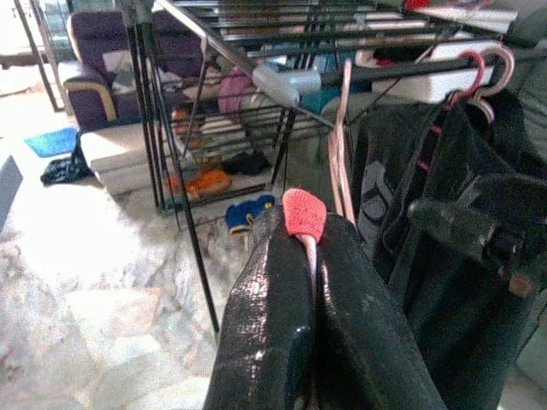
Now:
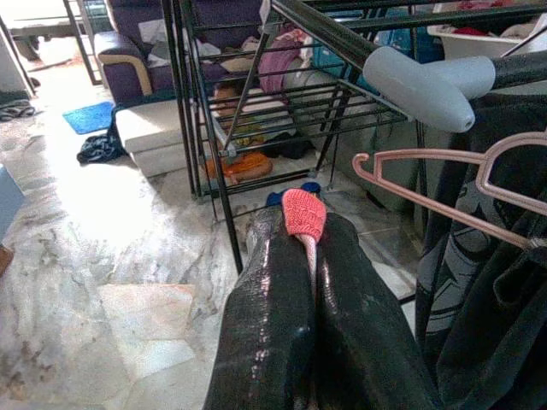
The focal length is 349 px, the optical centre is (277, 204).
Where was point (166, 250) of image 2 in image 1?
[132, 259]
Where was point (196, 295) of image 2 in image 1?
[161, 296]
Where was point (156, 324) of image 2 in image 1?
[123, 322]
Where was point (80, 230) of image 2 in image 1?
[46, 245]
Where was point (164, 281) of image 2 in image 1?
[130, 286]
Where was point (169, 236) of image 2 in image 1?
[135, 246]
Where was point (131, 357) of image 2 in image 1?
[99, 352]
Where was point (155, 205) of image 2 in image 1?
[120, 220]
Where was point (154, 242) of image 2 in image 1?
[120, 252]
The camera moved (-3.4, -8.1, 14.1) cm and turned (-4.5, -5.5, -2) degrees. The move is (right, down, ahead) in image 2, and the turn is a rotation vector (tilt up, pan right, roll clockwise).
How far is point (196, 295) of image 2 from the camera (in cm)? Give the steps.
In image 1: (161, 296)
Lens distortion: small
Corrected for the turn = (161, 296) rotated by (4.5, 5.5, 2) degrees = (196, 262)
Disparity in y = 262 − 295 = -33 px
Pixels from centre = 262 − 204 = 58 px
Depth = (focal length × move down − pixels from centre × move ahead) / disparity = (349 × (-8.1) − 58 × 14.1) / (-33) = (-2826.9 − 817.8) / (-33) = -3644.7 / (-33) = 110.4 cm
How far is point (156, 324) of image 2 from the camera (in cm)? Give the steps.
In image 1: (123, 322)
Lens distortion: small
Corrected for the turn = (123, 322) rotated by (4.5, 5.5, 2) degrees = (161, 284)
Disparity in y = 284 − 324 = -40 px
Pixels from centre = 284 − 204 = 80 px
Depth = (focal length × move down − pixels from centre × move ahead) / disparity = (349 × (-8.1) − 80 × 14.1) / (-40) = (-2826.9 − 1128) / (-40) = -3954.9 / (-40) = 98.9 cm
